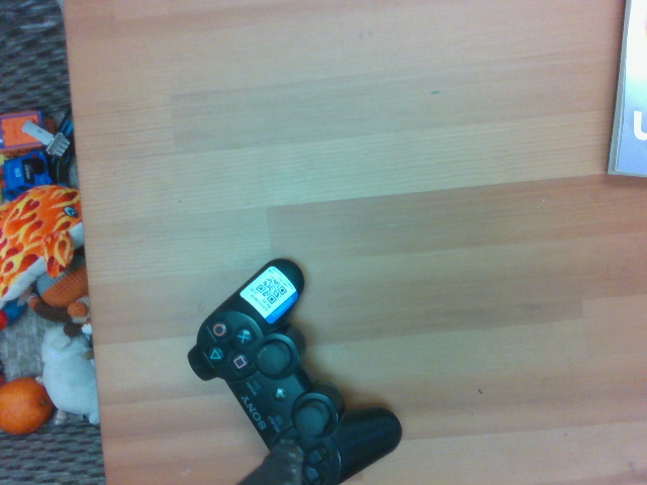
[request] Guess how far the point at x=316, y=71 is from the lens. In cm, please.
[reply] about 44.9 cm
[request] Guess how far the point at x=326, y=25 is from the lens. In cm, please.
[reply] about 45.0 cm
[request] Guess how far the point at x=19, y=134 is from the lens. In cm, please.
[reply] about 86.1 cm
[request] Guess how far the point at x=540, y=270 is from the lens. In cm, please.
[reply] about 44.3 cm
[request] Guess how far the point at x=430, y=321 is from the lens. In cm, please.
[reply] about 44.5 cm
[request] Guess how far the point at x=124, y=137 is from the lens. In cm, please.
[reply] about 45.3 cm
